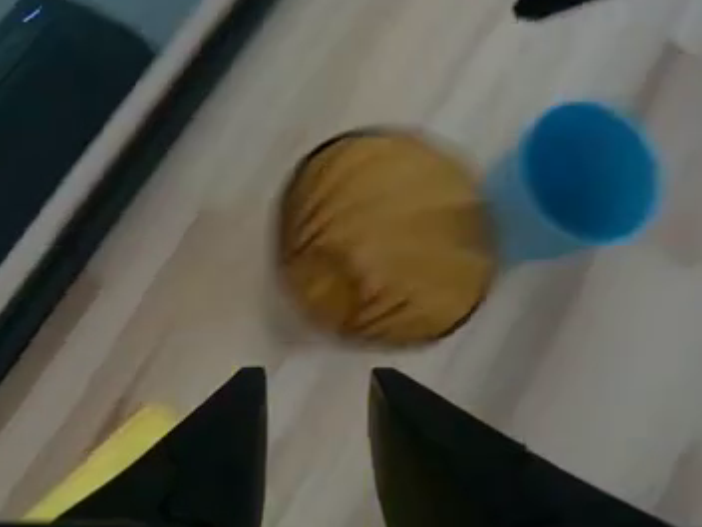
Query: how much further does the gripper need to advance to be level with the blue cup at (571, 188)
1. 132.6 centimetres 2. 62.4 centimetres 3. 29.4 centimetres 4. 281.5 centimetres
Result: 3
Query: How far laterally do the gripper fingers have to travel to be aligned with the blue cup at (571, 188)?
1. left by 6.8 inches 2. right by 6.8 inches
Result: 2
